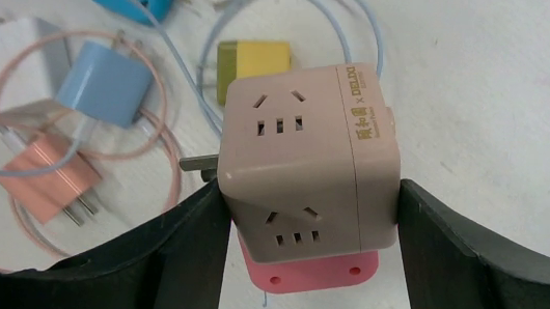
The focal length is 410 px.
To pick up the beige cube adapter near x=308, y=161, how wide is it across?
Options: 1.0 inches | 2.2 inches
2.2 inches
